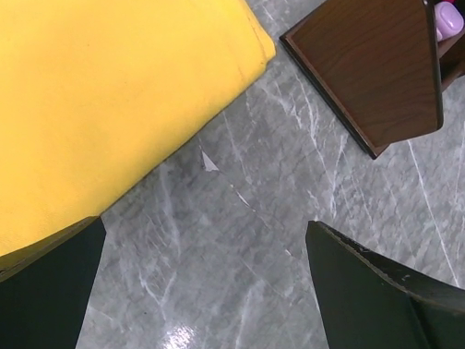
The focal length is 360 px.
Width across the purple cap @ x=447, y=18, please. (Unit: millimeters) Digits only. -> 18
